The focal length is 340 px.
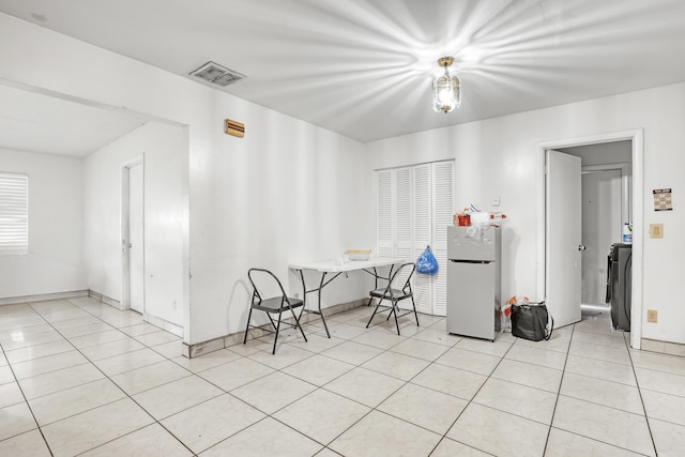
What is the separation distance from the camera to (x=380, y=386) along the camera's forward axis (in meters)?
2.59

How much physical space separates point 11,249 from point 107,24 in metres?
5.56

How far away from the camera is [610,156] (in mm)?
4906

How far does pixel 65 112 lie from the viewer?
410 centimetres

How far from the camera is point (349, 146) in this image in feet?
17.0

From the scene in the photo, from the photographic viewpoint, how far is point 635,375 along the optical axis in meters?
2.77

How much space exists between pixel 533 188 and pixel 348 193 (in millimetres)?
2465

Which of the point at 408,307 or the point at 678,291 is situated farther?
the point at 408,307

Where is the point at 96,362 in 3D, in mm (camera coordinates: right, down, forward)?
(-2279, 1241, 3109)

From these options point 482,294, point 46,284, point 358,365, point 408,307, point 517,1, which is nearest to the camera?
point 517,1

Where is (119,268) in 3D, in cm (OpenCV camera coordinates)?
(-342, 61, 514)

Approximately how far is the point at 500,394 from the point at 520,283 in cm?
195

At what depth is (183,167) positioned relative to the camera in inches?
128

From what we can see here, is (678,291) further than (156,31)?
Yes

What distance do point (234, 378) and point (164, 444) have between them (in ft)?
2.80

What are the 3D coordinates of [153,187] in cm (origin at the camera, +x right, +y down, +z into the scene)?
(-245, -53, 434)

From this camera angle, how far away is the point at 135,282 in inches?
193

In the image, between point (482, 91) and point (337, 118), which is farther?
point (337, 118)

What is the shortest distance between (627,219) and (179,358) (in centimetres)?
611

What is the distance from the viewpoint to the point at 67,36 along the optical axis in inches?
94.9

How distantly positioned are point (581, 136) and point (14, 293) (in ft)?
28.4

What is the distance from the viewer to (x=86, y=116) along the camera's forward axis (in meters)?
4.22

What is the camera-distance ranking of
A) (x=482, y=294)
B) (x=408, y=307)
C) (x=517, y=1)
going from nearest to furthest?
(x=517, y=1) < (x=482, y=294) < (x=408, y=307)
